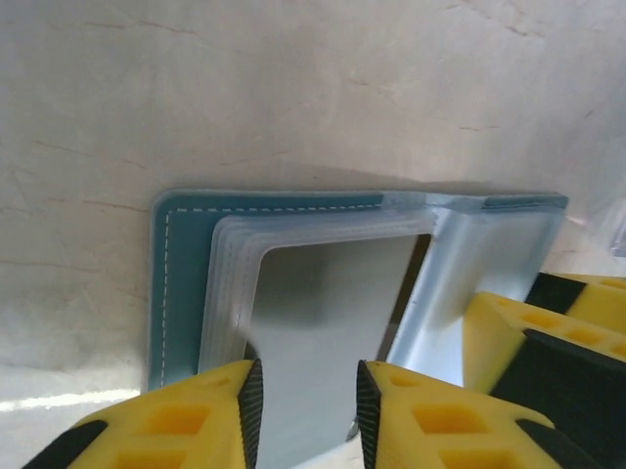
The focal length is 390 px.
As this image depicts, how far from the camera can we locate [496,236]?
0.129 metres

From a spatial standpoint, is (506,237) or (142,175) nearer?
(142,175)

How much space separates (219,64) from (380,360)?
100 mm

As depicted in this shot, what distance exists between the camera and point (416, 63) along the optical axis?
3.66 inches

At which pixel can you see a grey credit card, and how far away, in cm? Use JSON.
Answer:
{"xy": [323, 322], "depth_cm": 10.3}

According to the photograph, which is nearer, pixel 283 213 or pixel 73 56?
pixel 73 56

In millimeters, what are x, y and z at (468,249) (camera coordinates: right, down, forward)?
(52, 4, 123)

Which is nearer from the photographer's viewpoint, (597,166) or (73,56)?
(73,56)

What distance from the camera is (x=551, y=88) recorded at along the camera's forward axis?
0.121 meters

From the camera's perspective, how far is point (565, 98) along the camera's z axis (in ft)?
0.415

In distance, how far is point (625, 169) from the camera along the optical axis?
6.70 inches

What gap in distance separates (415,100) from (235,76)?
0.048m

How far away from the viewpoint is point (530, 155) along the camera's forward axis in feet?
0.433

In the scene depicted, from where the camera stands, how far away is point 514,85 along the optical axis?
0.112 metres

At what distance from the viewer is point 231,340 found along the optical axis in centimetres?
9.0

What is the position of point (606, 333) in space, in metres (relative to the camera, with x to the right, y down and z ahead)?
(0.083, 0.027, 0.105)

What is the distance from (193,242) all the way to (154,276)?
0.011 metres
